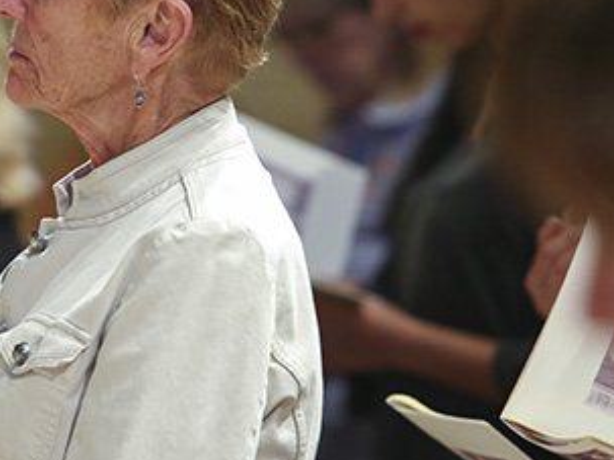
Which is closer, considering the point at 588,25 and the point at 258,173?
the point at 588,25

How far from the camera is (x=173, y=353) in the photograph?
308 cm

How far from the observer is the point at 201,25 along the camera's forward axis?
3411 millimetres

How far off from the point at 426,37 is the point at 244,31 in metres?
3.03

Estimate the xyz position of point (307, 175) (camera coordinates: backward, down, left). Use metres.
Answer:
(-6.20, -0.10, 0.00)

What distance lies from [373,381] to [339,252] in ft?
1.76

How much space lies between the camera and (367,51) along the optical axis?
8910 millimetres

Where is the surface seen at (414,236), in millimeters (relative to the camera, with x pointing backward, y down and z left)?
(-6129, 11, -192)

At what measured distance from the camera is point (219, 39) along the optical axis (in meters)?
3.43

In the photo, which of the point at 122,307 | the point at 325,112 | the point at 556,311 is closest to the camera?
the point at 122,307

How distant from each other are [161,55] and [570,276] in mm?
768

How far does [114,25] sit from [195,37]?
8 cm

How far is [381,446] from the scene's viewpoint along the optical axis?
20.4 feet

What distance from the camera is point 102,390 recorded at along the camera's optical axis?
3127 millimetres

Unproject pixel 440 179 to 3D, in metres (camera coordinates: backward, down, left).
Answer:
(-6.07, -0.09, -0.24)

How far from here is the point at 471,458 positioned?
159 inches

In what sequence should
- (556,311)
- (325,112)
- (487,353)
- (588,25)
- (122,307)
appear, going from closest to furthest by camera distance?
1. (588,25)
2. (122,307)
3. (556,311)
4. (487,353)
5. (325,112)

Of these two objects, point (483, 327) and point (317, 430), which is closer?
point (317, 430)

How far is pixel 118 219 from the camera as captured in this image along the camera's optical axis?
338 centimetres

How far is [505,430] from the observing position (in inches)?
197

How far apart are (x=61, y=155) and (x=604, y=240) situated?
7585 mm

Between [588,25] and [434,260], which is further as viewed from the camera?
[434,260]

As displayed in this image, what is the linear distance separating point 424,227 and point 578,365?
2.14 m
